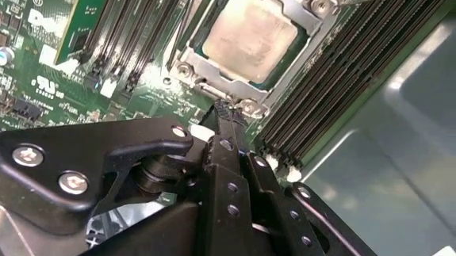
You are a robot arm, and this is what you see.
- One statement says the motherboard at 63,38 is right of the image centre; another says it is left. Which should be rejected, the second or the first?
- The first
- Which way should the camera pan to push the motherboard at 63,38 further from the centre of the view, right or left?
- Right
